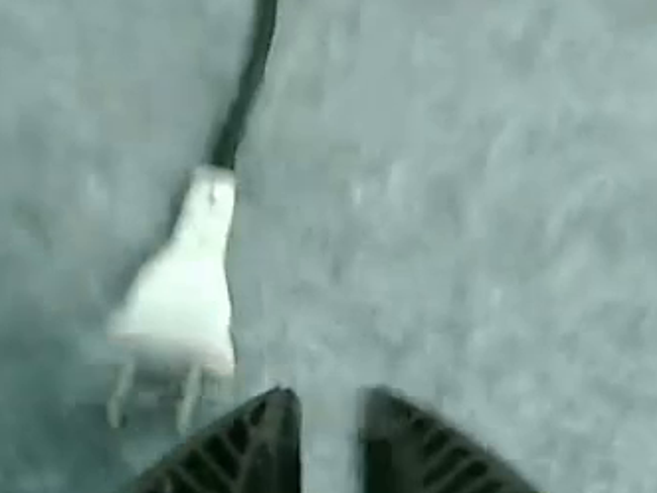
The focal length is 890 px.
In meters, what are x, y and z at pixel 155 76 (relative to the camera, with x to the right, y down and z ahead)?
(-0.038, -0.038, 0.199)

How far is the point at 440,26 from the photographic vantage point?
0.699 feet

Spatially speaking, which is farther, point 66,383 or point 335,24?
point 335,24

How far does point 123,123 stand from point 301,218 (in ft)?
0.142

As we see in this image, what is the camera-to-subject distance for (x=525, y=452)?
0.179 metres

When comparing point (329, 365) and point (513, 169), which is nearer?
point (329, 365)

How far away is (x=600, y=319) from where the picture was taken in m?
0.191

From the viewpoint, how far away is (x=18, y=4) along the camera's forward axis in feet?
0.659

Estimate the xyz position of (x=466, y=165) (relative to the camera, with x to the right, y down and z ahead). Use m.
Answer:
(0.031, -0.018, 0.201)

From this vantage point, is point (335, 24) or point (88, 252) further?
point (335, 24)

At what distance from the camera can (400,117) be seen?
8.00 inches

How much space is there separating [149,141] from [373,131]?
49mm

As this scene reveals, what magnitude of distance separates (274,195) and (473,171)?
4.6cm

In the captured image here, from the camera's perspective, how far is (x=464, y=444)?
0.365 feet

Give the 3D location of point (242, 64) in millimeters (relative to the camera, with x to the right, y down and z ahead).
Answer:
(-19, -41, 203)

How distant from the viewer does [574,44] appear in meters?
0.216

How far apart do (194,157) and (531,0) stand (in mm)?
93

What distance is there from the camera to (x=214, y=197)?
184 millimetres

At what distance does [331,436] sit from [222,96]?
7.8 cm

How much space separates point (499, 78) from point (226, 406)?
0.326ft

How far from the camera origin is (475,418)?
18.0 cm
